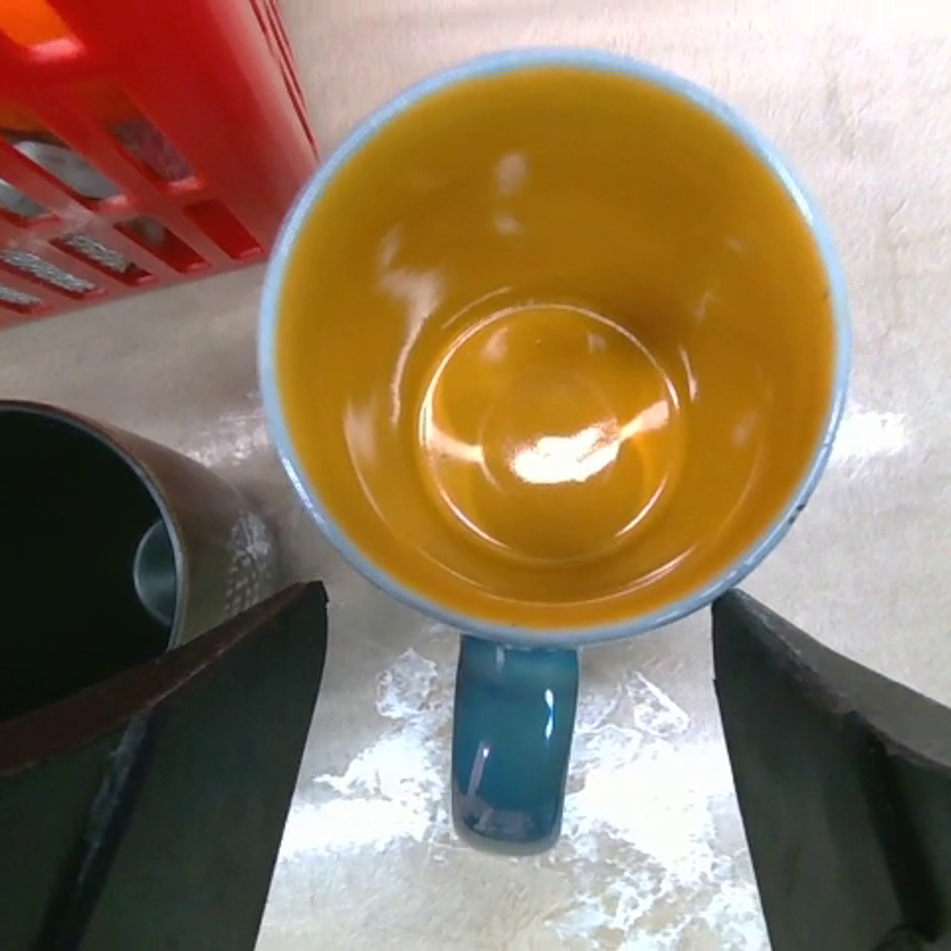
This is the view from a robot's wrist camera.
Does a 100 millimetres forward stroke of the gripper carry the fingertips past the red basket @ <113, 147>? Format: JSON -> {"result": true}
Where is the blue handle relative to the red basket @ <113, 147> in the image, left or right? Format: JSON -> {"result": "right"}
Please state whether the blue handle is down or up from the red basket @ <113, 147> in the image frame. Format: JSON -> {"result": "down"}
